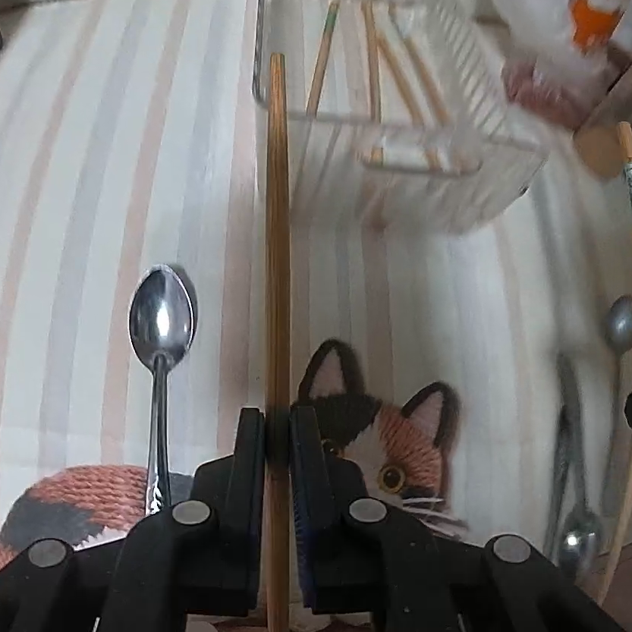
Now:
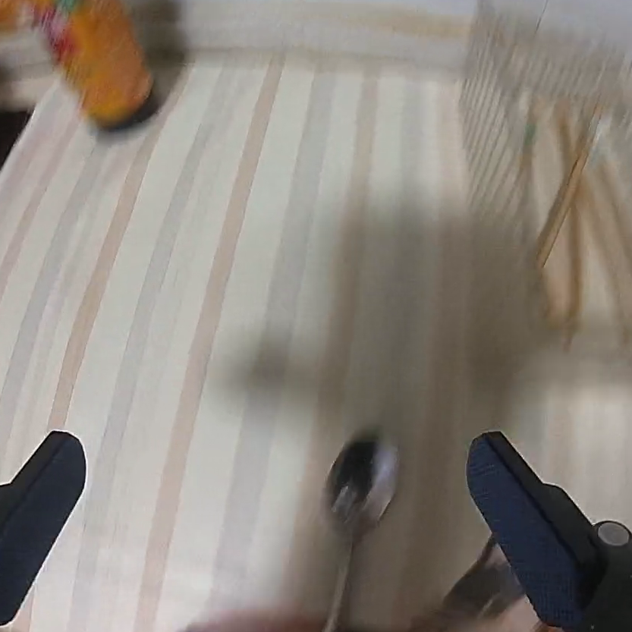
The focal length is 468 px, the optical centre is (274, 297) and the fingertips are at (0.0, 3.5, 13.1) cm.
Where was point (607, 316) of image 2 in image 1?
[414, 159]
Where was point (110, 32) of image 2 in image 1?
out of view
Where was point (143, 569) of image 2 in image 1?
out of view
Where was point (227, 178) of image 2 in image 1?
[51, 91]
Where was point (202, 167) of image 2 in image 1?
[30, 86]
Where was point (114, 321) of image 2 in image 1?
out of view
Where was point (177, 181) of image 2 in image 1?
[10, 100]
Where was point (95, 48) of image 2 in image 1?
out of view
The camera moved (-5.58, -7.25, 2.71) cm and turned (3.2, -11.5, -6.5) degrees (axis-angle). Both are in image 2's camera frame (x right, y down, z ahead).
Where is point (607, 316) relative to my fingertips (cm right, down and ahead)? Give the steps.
Same point in image 1: (414, 159)
Lens distortion: too large to triangulate
Estimated depth ≈ 25.0 cm
Right of the camera ≈ 21.9 cm
Down from the camera ≈ 1.3 cm
From the fingertips = (right, down, depth) - fingertips = (21.9, 1.3, 25.0) - (0.0, 3.5, 13.1) = (21.9, -2.2, 11.9) cm
Between the fingers? no
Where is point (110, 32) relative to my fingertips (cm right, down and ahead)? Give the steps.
Same point in image 1: out of view, so can't triangulate
Estimated depth ≈ 25.6 cm
Right of the camera ≈ -10.7 cm
Down from the camera ≈ -17.3 cm
From the fingertips = (right, down, depth) - fingertips = (-10.7, -17.3, 25.6) - (0.0, 3.5, 13.1) = (-10.7, -20.8, 12.5) cm
Between the fingers? no
